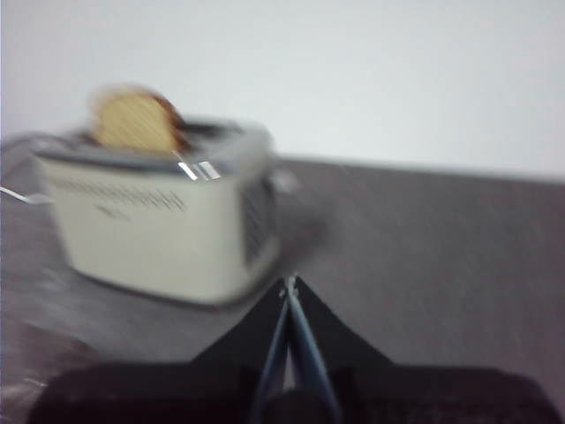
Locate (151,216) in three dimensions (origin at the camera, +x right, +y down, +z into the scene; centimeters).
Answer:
(-13.3, 0.6, 38.5)

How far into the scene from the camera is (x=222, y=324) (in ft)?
1.391

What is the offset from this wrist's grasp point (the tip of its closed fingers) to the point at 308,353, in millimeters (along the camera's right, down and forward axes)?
(3, 4, -30)

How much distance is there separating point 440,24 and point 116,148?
54.9 cm

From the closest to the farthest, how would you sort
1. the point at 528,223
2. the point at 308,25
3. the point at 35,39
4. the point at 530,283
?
the point at 530,283 → the point at 528,223 → the point at 308,25 → the point at 35,39

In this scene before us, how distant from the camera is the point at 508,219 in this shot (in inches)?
23.29

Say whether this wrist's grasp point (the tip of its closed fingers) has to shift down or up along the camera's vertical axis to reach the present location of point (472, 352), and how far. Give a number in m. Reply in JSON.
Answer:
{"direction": "down", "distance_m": 0.106}

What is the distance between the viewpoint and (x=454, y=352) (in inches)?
15.05

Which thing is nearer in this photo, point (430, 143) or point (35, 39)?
point (430, 143)

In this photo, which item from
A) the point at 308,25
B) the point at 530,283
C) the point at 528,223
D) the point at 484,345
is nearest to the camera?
the point at 484,345

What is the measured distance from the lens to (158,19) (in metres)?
0.804

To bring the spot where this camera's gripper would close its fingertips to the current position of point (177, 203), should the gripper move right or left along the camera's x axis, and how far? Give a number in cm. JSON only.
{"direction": "left", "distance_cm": 10.4}

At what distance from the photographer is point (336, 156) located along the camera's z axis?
0.829 meters

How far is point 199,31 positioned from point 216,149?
0.504 metres

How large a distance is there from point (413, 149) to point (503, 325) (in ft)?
1.409

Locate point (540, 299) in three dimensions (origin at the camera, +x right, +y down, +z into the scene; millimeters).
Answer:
(278, 98, 442)

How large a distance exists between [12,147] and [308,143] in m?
0.715

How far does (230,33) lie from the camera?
772 mm

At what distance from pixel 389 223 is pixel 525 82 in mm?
335

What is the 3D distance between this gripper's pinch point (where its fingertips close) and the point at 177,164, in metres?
0.270

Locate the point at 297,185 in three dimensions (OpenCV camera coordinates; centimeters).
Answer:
(1.4, -4.5, 72.4)

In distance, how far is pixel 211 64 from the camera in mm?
815

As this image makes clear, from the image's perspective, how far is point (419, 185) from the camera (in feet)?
2.312

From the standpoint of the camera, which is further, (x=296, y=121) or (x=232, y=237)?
(x=296, y=121)

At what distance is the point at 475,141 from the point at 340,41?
0.998 feet

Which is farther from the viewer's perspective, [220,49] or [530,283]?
[220,49]

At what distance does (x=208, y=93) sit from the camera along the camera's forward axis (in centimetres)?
84.9
